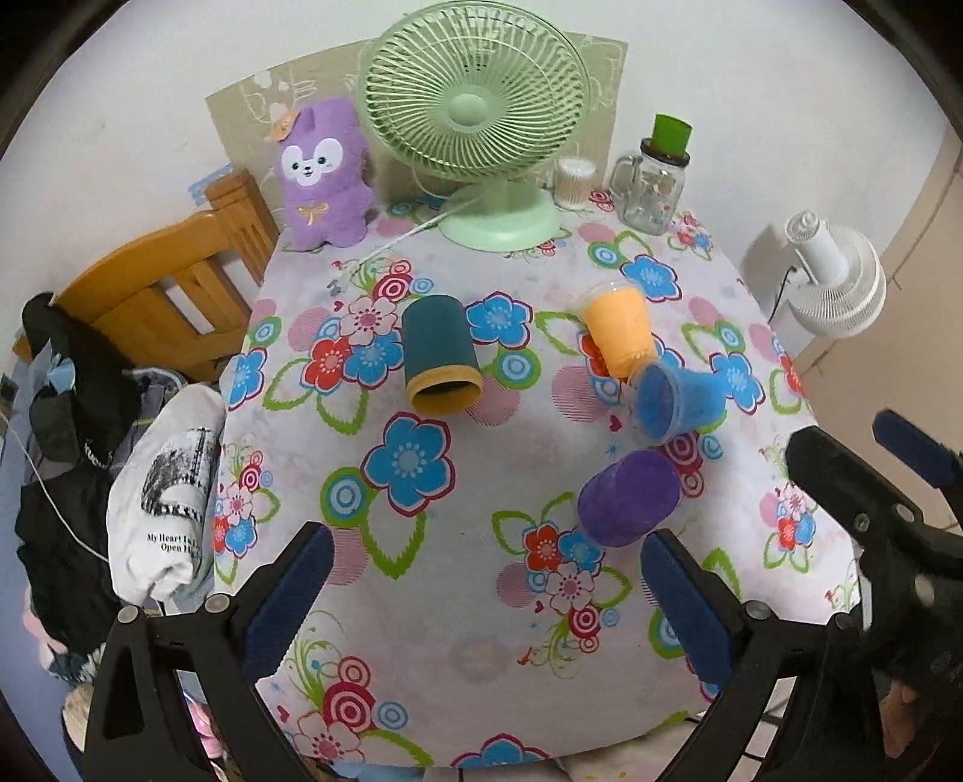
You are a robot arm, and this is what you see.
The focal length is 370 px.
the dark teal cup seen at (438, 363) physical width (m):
0.064
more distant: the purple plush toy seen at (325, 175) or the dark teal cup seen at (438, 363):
purple plush toy
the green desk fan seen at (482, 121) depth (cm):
25.1
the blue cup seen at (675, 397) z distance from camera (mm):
270
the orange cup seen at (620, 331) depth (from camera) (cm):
31.9
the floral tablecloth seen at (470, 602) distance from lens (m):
0.276
